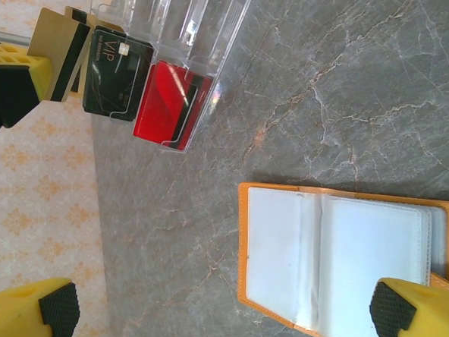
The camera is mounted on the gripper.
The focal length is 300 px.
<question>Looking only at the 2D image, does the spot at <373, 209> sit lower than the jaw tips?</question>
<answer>no</answer>
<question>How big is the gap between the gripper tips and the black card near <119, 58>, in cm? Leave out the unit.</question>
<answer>27.1</answer>
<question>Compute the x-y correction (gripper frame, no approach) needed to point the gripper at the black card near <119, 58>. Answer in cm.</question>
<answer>left by 10.3; up by 5.2</answer>
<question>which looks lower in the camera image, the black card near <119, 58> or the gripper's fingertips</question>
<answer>the gripper's fingertips</answer>
